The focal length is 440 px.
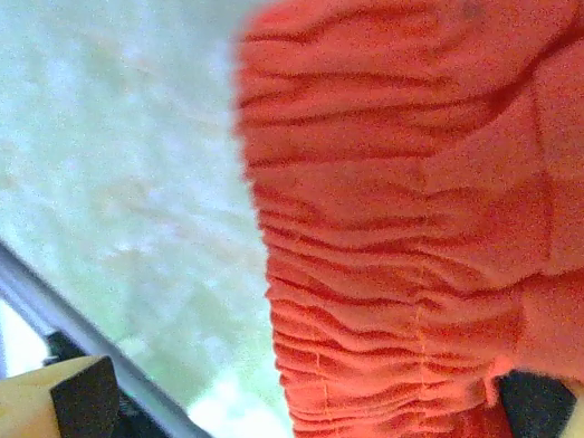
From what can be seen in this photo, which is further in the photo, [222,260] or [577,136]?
[222,260]

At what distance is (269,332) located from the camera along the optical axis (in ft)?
0.637

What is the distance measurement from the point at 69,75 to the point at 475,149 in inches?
8.21

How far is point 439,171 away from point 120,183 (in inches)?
7.05

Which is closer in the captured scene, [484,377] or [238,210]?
[484,377]

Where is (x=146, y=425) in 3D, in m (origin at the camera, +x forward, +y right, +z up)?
(0.314, -0.103, -0.146)

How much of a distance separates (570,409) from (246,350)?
159 millimetres

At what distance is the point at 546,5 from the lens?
85 millimetres

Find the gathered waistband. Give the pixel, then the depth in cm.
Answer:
[388,324], 11.4 cm

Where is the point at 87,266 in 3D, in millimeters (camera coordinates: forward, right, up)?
(297, -138, -32)

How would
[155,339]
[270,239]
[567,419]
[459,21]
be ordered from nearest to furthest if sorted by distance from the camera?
1. [567,419]
2. [459,21]
3. [270,239]
4. [155,339]

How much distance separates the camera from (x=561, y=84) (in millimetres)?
87

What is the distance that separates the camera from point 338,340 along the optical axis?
120mm

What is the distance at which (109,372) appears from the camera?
0.310 ft

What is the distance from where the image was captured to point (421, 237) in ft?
0.349

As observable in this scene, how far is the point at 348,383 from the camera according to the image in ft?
0.399

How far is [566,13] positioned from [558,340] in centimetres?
6.7

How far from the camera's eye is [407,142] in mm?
106
